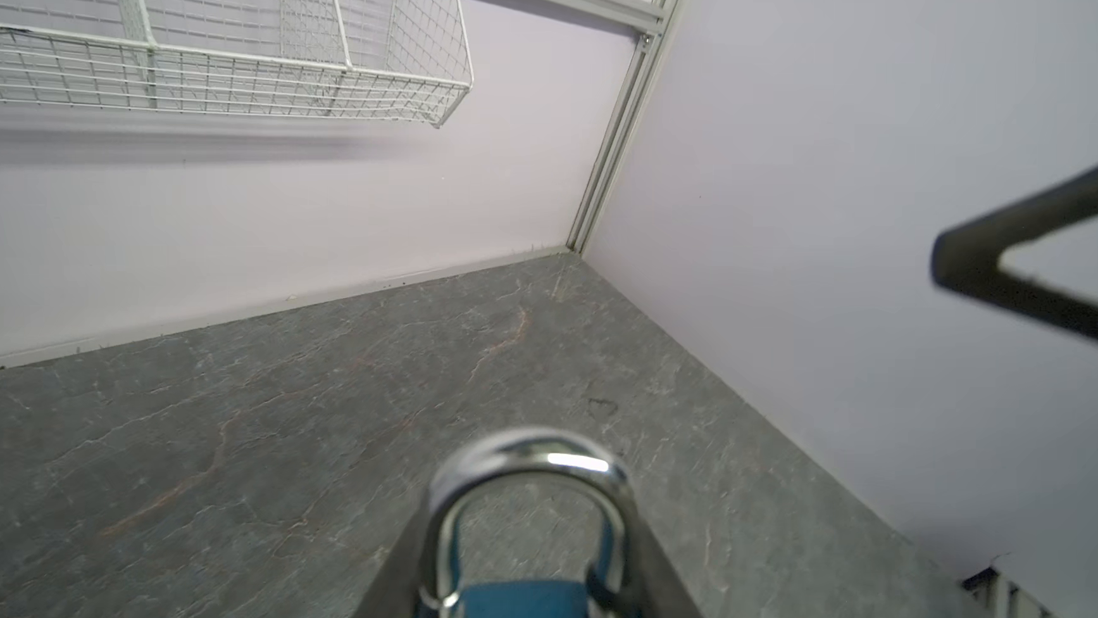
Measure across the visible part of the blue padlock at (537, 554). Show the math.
Physical span ≈ 3.5 cm
Opposite edges: (422, 554), (632, 554)
Apparent span = 632 − 422 = 210 px
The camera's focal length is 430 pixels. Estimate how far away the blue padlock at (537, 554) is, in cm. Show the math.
Distance from the camera = focal length × physical span ÷ apparent span = 430 × 3.5 ÷ 210 = 7.2 cm
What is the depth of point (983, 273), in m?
0.118
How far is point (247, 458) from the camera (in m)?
0.383
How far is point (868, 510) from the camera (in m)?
0.534
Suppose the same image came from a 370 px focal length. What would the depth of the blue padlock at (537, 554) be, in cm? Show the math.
Distance from the camera = focal length × physical span ÷ apparent span = 370 × 3.5 ÷ 210 = 6.2 cm
